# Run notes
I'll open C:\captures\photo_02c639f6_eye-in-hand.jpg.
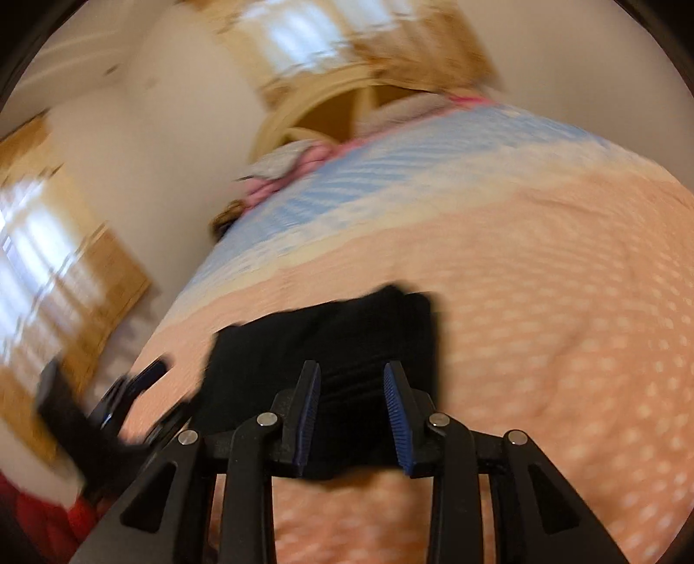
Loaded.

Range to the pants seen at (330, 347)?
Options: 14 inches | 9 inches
9 inches
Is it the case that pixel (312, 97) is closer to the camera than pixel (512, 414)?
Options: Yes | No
No
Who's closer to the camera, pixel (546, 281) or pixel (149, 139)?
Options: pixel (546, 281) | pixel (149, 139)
pixel (546, 281)
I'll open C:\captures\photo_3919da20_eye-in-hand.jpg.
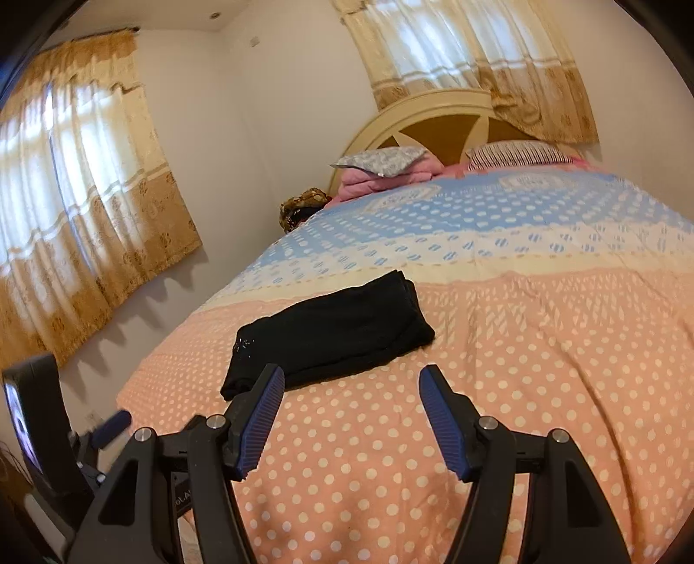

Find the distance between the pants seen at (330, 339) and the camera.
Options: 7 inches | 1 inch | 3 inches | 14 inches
14 inches
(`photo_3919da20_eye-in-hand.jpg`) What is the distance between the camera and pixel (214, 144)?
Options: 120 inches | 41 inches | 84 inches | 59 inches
59 inches
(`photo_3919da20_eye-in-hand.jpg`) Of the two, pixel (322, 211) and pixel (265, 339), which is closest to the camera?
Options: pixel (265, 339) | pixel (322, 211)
pixel (265, 339)
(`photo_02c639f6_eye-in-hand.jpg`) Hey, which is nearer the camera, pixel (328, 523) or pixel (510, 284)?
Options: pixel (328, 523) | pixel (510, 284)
pixel (328, 523)
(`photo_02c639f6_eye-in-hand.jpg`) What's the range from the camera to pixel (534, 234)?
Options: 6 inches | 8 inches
8 inches
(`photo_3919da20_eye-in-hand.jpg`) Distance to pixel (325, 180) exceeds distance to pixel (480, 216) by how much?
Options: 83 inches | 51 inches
51 inches
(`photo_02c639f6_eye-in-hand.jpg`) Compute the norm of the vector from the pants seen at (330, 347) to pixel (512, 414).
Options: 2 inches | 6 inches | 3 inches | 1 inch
6 inches
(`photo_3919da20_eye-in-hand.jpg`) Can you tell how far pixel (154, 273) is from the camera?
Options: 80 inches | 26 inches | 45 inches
45 inches
